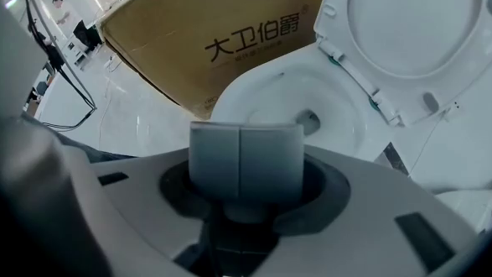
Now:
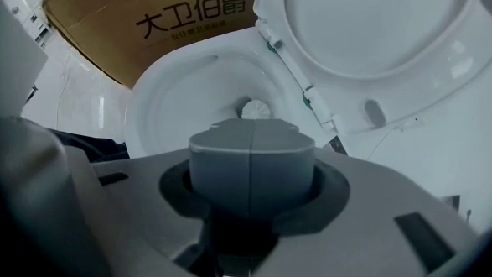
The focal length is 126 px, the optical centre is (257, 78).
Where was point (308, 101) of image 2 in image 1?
[376, 103]
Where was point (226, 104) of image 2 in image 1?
[290, 116]
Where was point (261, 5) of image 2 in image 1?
[320, 25]
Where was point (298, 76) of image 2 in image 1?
[363, 83]
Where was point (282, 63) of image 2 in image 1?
[346, 74]
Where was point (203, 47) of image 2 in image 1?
[274, 66]
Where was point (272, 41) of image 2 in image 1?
[337, 56]
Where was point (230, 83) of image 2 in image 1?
[294, 97]
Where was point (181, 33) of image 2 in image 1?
[244, 54]
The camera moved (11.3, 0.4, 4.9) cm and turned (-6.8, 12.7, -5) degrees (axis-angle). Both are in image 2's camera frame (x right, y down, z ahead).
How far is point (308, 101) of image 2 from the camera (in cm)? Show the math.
In image 1: (376, 103)
Lens distortion: too large to triangulate
Estimated depth ≈ 25.9 cm
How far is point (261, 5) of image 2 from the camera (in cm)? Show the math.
In image 1: (320, 25)
Lens distortion: too large to triangulate
Estimated depth ≈ 29.0 cm
